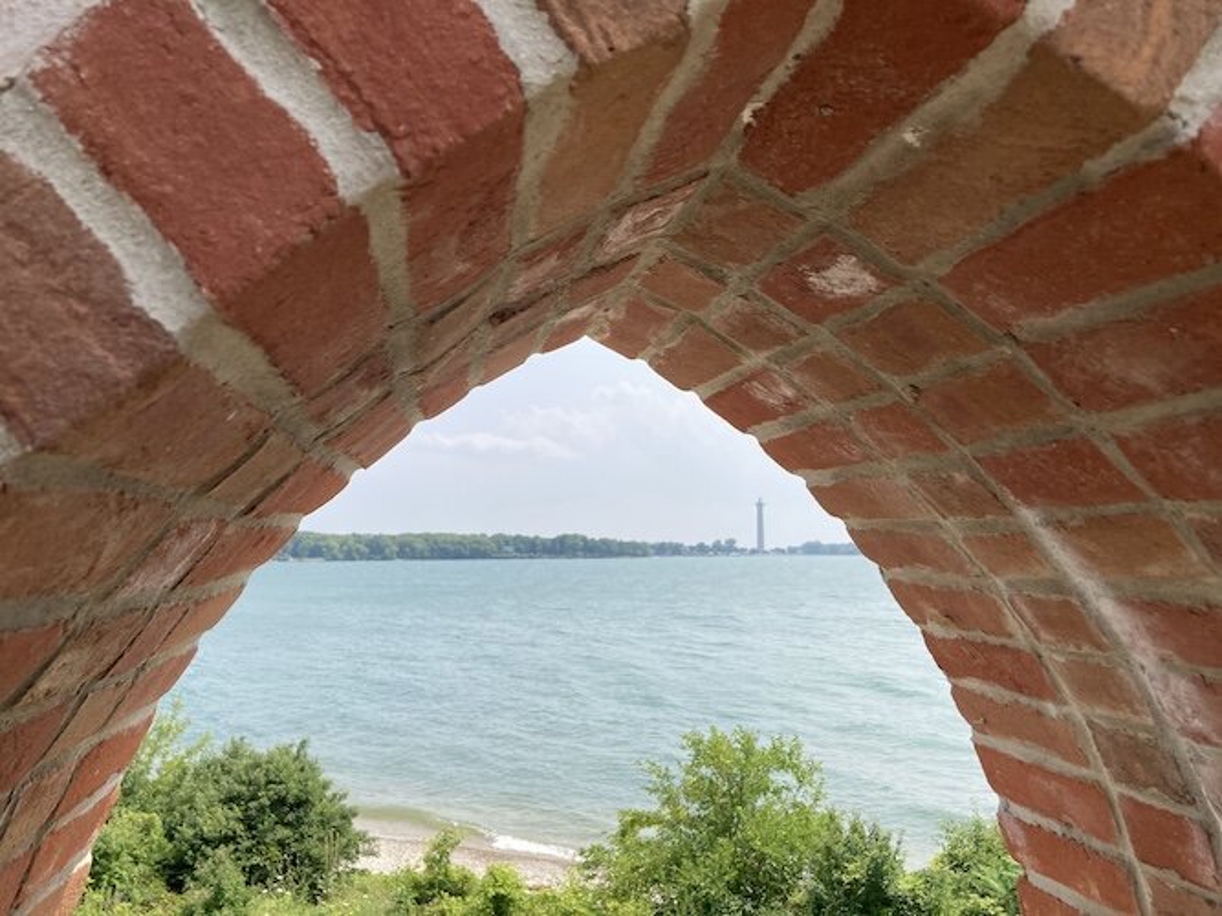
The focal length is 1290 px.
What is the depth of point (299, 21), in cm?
64.5
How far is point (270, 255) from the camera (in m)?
0.644
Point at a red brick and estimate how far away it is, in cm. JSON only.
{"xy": [1004, 151], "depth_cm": 66.5}
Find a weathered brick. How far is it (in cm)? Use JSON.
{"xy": [1061, 475], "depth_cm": 69.5}
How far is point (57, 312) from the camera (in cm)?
64.2
